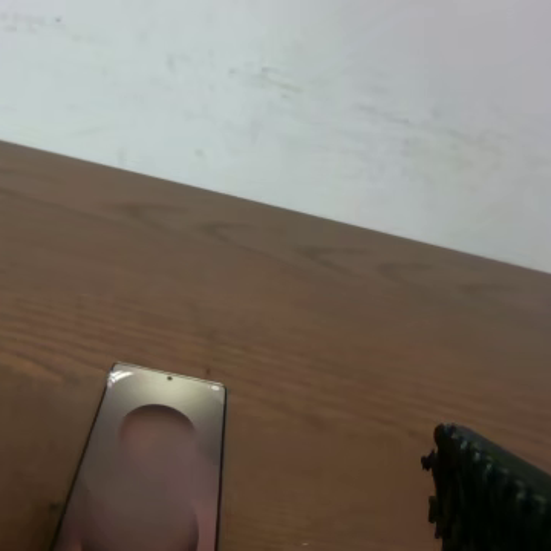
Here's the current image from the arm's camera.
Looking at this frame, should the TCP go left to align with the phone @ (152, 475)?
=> Yes.
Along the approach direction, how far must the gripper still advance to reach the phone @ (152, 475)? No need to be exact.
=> 5 in.
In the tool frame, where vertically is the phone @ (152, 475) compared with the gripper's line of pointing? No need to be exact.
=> 6 in down.
